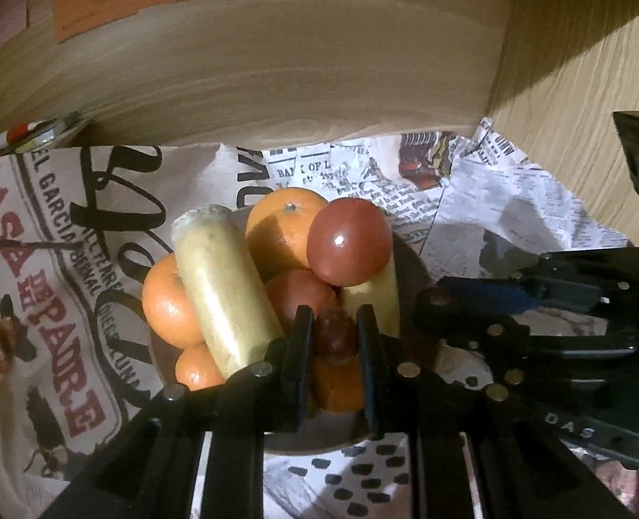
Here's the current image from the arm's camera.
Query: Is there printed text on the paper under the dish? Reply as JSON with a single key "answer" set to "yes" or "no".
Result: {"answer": "yes"}
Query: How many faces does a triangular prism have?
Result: Five faces
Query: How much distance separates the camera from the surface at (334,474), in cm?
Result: It's 12.8 centimeters away.
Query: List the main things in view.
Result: Black gripper, round orange and red produce, pale yellow elongated items, dish, printed paper, wood-grain surfaces
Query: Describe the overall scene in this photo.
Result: A black two-fingered gripper reaches toward a pile of round orange and red fruit or vegetables and pale yellow, elongated items on a round dish. The dish sits on crumpled printed paper that looks like newspaper. Behind it are light wood-grain surfaces, and another black mechanical part is on the right.
